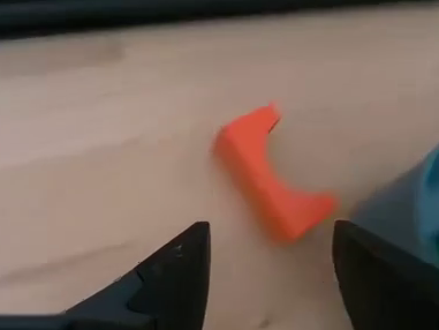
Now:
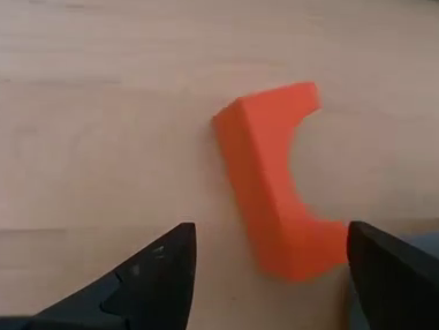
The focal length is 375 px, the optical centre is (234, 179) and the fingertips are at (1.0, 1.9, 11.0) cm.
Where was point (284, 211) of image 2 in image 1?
[273, 196]
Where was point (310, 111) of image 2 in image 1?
[274, 123]
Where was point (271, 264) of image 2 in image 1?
[274, 232]
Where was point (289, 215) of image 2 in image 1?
[277, 198]
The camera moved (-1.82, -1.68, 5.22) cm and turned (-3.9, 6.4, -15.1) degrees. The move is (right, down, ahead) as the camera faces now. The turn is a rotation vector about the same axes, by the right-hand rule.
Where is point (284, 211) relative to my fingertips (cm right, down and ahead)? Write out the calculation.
In image 1: (273, 196)
Lens distortion: small
Corrected for the turn = (273, 196) rotated by (3.9, -6.4, 15.1) degrees = (229, 175)
Parallax in x = 229 − 284 = -55 px
Pixels from centre = 229 − 234 = -5 px
Depth = (focal length × move right − pixels from centre × move ahead) / parallax = (375 × (-1.82) − (-5) × 5.22) / (-55) = (-682.5 − (-26.1)) / (-55) = -656.4 / (-55) = 11.9 cm
Right of the camera = (x − centre x) × depth / focal length = (284 − 234) × 11.9 / 375 = 1.6 cm
Down from the camera = (y − centre y) × depth / focal length = (211 − 179) × 11.9 / 375 = 1.0 cm
From the fingertips = (right, down, depth) − fingertips = (1.6, 1.0, 11.9) − (1.0, 1.9, 11.0) = (0.6, -0.9, 0.9) cm
Between the fingers? maybe
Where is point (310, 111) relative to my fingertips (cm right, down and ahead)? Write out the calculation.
In image 1: (274, 123)
Lens distortion: small
Corrected for the turn = (274, 123) rotated by (3.9, -6.4, 15.1) degrees = (249, 104)
Parallax in x = 249 − 310 = -61 px
Pixels from centre = 249 − 234 = 15 px
Depth = (focal length × move right − pixels from centre × move ahead) / parallax = (375 × (-1.82) − 15 × 5.22) / (-61) = (-682.5 − 78.3) / (-61) = -760.8 / (-61) = 12.5 cm
Right of the camera = (x − centre x) × depth / focal length = (310 − 234) × 12.5 / 375 = 2.5 cm
Down from the camera = (y − centre y) × depth / focal length = (111 − 179) × 12.5 / 375 = -2.3 cm
From the fingertips = (right, down, depth) − fingertips = (2.5, -2.3, 12.5) − (1.0, 1.9, 11.0) = (1.5, -4.2, 1.5) cm
Between the fingers? no
